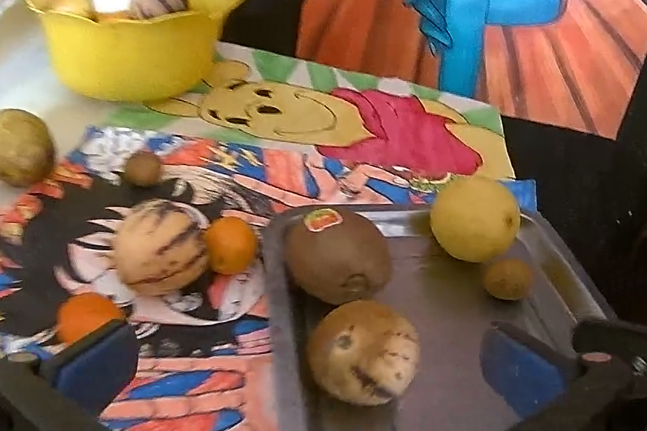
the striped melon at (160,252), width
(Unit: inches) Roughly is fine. 2
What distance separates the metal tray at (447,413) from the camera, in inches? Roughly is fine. 9
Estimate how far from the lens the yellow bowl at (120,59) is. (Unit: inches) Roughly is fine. 17
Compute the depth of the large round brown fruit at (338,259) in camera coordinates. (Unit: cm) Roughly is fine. 28
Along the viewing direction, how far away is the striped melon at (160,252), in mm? 265
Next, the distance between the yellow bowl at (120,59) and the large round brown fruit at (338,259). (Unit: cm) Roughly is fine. 28
